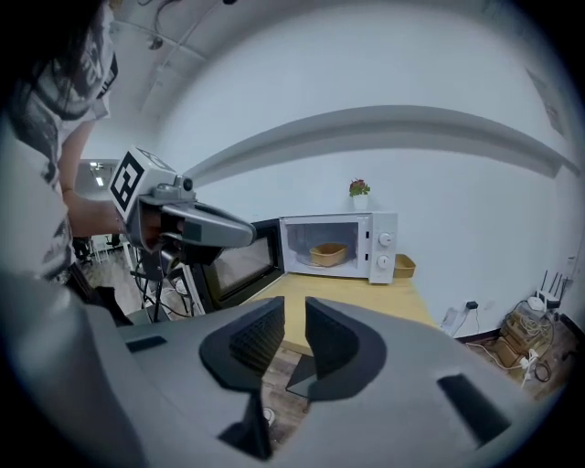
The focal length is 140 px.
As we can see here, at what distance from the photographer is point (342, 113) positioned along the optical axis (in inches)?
21.73

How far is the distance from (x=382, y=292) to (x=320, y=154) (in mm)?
781

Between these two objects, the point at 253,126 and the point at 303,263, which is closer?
the point at 303,263

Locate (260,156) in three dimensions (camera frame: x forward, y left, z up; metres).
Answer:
(0.947, 0.251, 0.559)

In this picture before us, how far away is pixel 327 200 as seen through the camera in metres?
0.80

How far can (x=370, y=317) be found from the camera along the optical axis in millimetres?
69

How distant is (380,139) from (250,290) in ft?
3.15

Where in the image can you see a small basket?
(402, 266)

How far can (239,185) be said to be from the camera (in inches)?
42.42

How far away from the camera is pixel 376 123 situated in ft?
1.95

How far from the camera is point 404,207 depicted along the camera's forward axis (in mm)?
624

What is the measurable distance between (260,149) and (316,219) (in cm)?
79.5

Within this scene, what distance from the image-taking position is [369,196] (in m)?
0.70

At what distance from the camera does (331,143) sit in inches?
28.56

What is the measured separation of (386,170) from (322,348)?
2.759 feet

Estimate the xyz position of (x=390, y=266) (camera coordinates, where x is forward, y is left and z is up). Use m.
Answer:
(0.407, -0.332, -0.121)

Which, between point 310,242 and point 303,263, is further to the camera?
point 310,242

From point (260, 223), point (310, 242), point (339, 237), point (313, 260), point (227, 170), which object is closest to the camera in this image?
point (260, 223)
